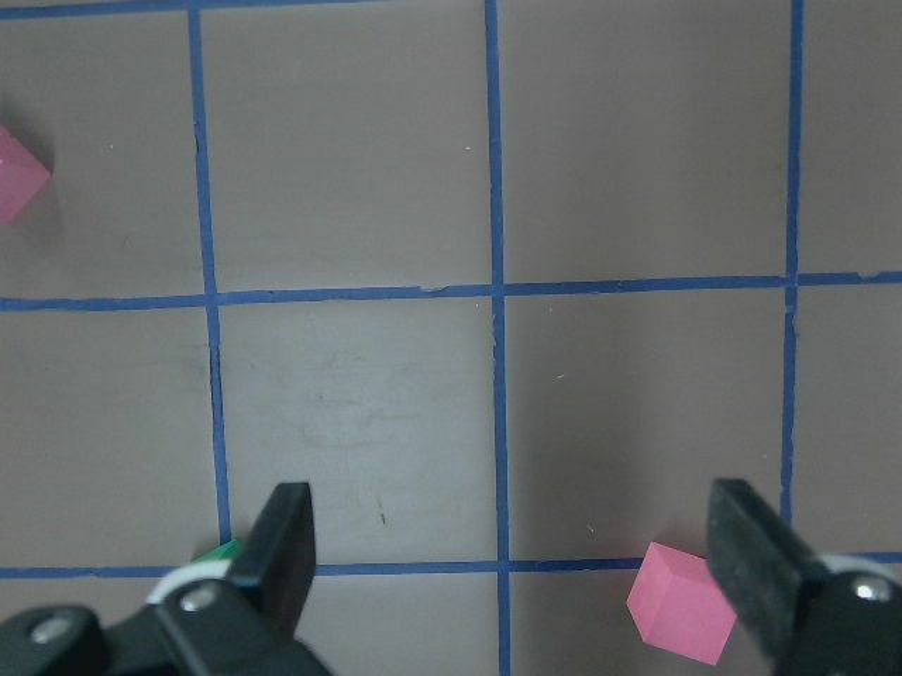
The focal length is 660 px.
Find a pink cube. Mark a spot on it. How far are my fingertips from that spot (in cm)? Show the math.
Where the fingertips would meet: pixel (509, 495), depth ≈ 15.9 cm
Pink cube: pixel (684, 616), depth ≈ 50.2 cm
Forward = object depth - fingertip depth = 50.2 - 15.9 = 34.3 cm
Right of the fingertips ≈ 15.8 cm
Down from the fingertips ≈ 17.5 cm
Straight-line distance = sqrt(forward^2 + right^2 + down^2) = sqrt(34.3^2 + 15.8^2 + 17.5^2) = 41.6 cm
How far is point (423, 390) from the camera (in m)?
0.550
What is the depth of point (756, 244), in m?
0.533
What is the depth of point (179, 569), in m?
0.565
